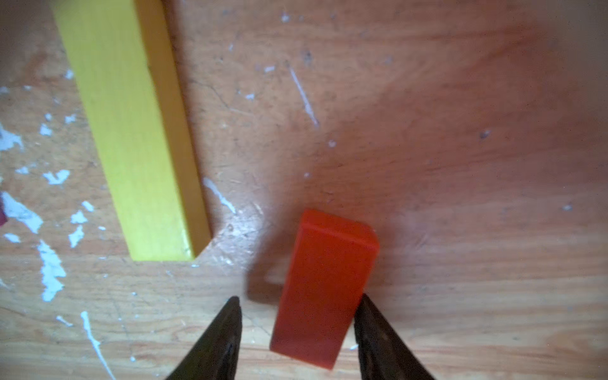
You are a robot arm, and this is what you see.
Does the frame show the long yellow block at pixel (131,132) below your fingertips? no
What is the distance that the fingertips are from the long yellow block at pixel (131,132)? approximately 9.4 centimeters
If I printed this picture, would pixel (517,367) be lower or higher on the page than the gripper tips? lower
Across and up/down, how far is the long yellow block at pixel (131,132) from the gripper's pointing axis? 6.1 centimeters left, 7.0 centimeters up
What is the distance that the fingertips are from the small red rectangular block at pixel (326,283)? approximately 2.4 centimeters
